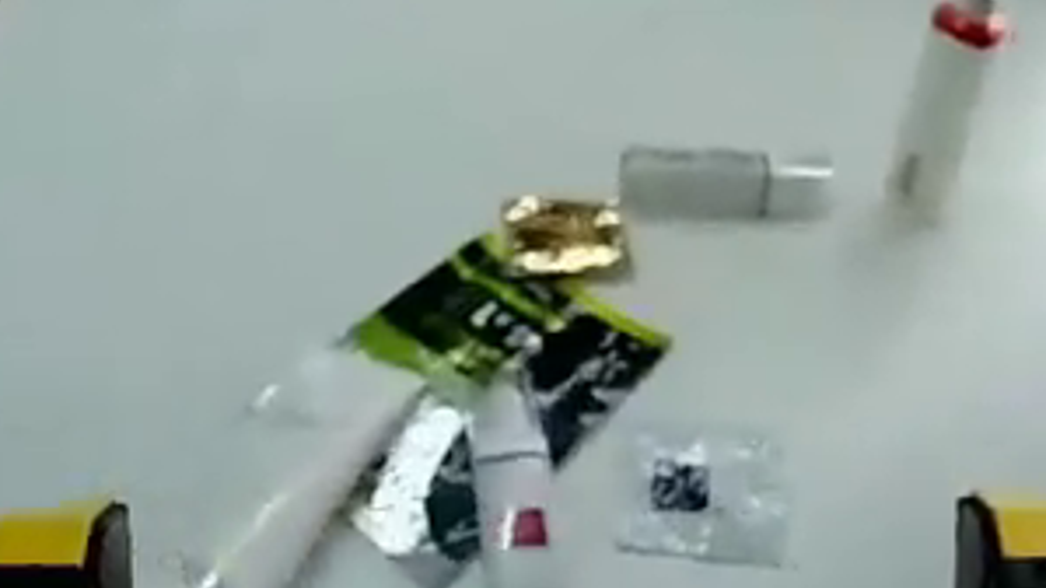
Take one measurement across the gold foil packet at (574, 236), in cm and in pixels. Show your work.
Real size: about 6.1 cm
Opposite edges: (509, 236), (624, 236)
Apparent size = 624 - 509 = 115 px
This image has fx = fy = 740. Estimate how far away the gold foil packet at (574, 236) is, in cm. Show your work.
Depth = focal length * real size / apparent size = 740 * 6.1 / 115 = 39.3 cm
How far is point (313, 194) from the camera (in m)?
0.42
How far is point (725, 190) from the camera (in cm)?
39.7
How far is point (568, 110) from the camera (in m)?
0.49
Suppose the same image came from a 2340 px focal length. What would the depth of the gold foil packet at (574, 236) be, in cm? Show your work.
Depth = focal length * real size / apparent size = 2340 * 6.1 / 115 = 124.1 cm
